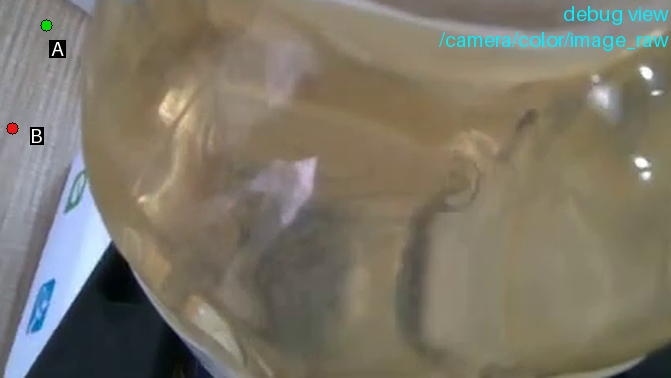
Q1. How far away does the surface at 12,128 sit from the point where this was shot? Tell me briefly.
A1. 18.8 centimeters from the camera.

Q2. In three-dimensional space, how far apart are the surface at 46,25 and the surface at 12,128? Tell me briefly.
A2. It comes to 5.2 centimeters.

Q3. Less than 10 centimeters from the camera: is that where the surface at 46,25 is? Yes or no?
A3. no

